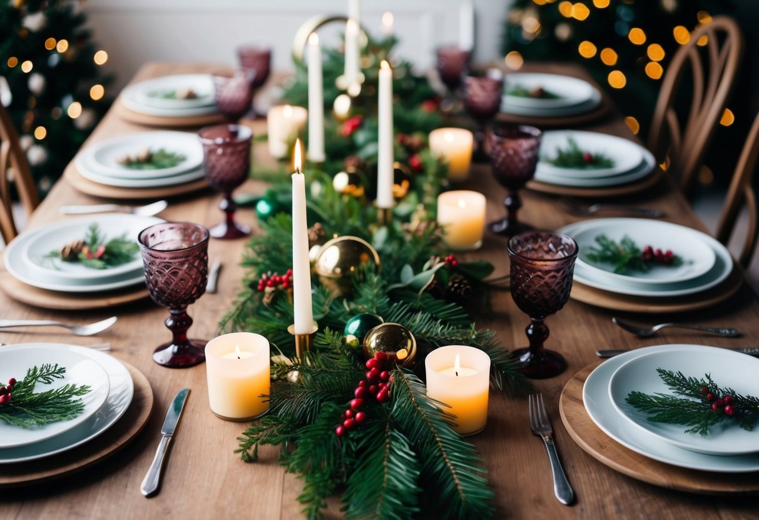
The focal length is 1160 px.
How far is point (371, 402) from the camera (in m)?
1.43
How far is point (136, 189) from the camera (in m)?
2.12
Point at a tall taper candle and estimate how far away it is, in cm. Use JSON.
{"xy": [300, 252], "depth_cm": 143.3}
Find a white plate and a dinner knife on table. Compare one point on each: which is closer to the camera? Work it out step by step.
White plate: pixel (653, 289), depth ≈ 173.0 cm
Dinner knife on table: pixel (164, 444), depth ≈ 141.6 cm
Compare the depths: 141.6 < 173.0
Closer to the camera: dinner knife on table
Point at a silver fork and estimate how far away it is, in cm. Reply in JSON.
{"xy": [674, 325], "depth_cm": 166.9}
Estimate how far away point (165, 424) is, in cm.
144.5
